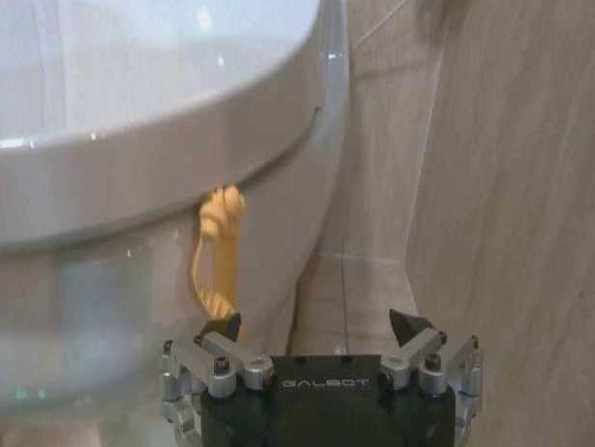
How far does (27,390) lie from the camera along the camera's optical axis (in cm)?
18.6

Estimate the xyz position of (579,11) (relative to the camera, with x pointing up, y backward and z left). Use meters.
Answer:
(0.182, -0.347, -0.321)

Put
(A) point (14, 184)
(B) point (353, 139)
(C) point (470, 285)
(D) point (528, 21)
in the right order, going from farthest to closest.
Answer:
(B) point (353, 139) > (C) point (470, 285) > (D) point (528, 21) > (A) point (14, 184)

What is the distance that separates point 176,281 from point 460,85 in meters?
0.660

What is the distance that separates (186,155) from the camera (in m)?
0.183

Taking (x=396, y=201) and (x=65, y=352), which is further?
(x=396, y=201)

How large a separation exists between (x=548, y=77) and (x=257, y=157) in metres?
0.399

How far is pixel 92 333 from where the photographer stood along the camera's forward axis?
189 mm

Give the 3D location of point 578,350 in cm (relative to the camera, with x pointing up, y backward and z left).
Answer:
(-10.5, -33.2, -30.9)

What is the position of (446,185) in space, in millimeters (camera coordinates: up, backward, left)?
(63, -685, -332)

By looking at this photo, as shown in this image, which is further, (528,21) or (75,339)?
(528,21)

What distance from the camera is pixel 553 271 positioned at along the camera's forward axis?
0.368m

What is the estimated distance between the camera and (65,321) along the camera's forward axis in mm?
183

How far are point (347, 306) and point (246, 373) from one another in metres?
0.710

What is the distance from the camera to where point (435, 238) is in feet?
2.370

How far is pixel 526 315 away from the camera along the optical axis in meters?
0.412

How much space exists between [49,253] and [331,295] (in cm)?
71.5

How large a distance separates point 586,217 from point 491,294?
190 millimetres

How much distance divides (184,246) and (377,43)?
687 millimetres

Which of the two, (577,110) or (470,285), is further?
(470,285)

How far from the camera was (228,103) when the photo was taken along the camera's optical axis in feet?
0.643

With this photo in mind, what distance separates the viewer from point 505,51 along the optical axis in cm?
48.7

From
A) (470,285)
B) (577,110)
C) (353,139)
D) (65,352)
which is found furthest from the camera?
(353,139)
